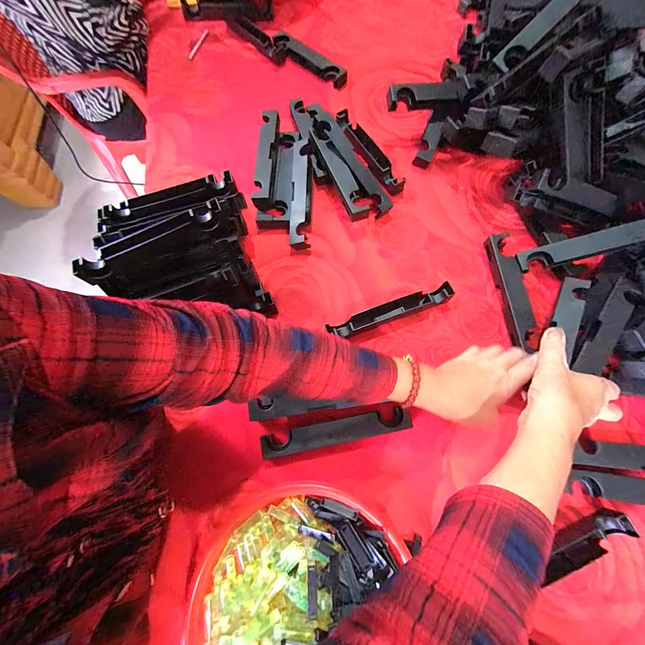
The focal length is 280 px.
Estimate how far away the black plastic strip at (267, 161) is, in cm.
49.9
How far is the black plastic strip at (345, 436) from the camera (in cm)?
37.0
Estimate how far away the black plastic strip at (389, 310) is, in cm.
42.0
